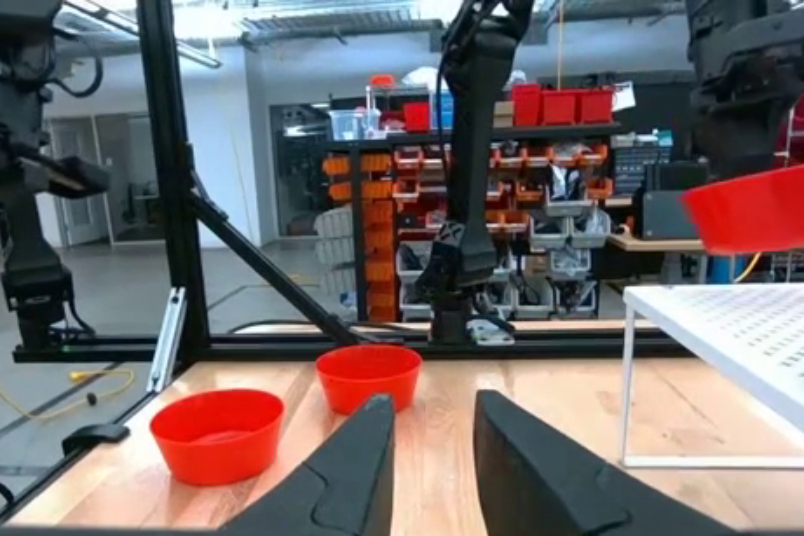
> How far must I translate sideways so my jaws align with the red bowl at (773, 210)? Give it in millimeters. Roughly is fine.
236 millimeters right or so.
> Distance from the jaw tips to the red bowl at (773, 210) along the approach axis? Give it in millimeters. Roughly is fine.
The red bowl at (773, 210): 250 millimeters.
